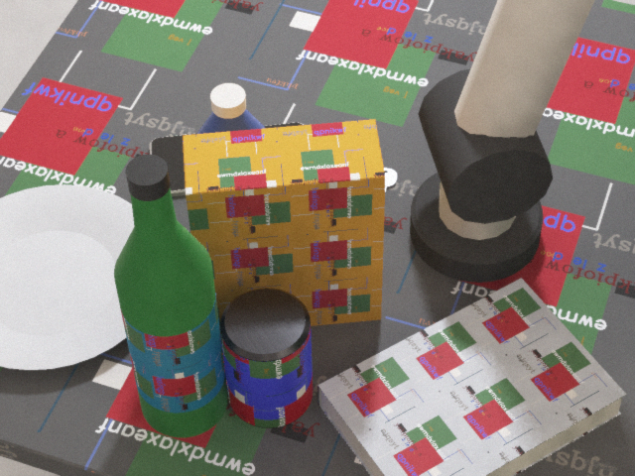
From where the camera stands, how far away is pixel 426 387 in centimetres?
120.6

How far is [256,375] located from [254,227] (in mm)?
122

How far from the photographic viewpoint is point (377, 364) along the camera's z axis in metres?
1.222

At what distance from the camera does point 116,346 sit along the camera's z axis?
4.189 ft

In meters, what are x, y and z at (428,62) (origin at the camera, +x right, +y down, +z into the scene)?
(0.117, -0.186, 1.503)

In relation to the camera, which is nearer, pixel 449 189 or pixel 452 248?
pixel 449 189

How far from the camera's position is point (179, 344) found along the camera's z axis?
1.110 metres

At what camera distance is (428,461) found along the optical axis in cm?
116.0

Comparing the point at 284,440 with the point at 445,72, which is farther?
the point at 445,72

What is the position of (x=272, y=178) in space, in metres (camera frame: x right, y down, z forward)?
(-0.036, -0.048, 1.141)

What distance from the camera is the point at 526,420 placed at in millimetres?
1183

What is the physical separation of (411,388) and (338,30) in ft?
1.601

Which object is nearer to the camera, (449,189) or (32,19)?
(449,189)

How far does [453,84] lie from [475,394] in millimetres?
272

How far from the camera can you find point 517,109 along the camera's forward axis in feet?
3.862

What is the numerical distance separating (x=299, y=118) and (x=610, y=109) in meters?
0.320

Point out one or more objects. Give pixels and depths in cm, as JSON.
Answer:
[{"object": "book", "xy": [472, 393], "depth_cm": 120.2}, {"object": "box", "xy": [292, 214], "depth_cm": 116.3}]

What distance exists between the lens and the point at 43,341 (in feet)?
4.176
